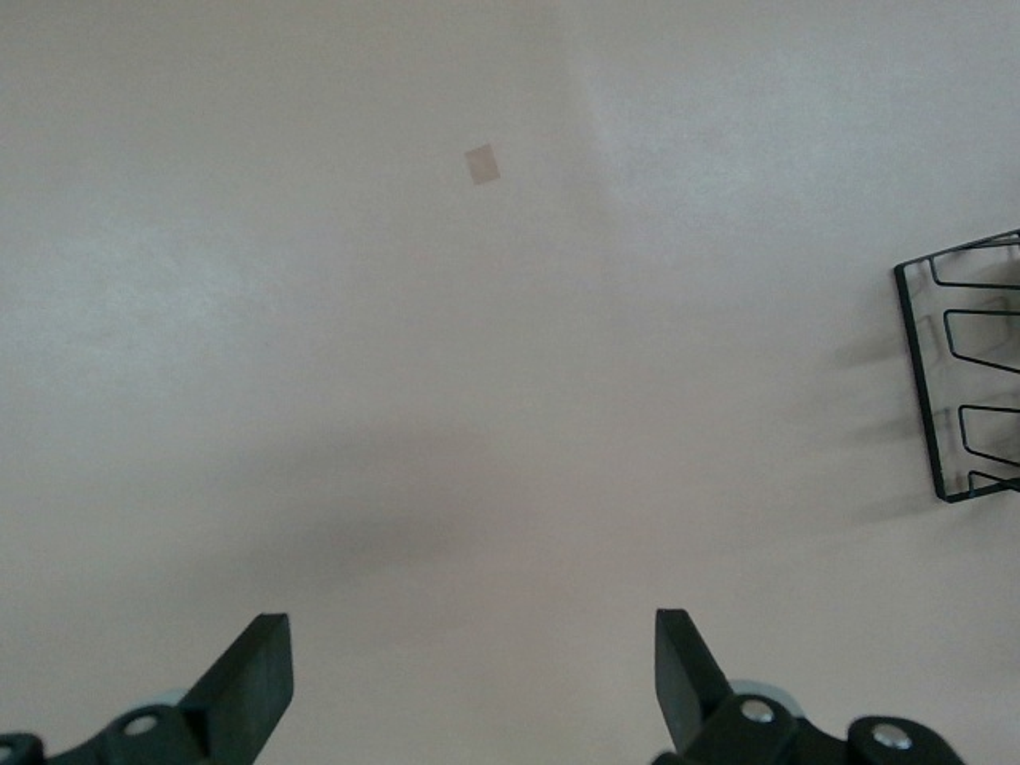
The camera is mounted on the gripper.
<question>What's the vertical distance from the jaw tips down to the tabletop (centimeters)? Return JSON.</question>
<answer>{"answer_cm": 40.3}</answer>
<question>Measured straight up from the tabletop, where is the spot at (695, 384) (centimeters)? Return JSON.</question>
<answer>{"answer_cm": 0.0}</answer>
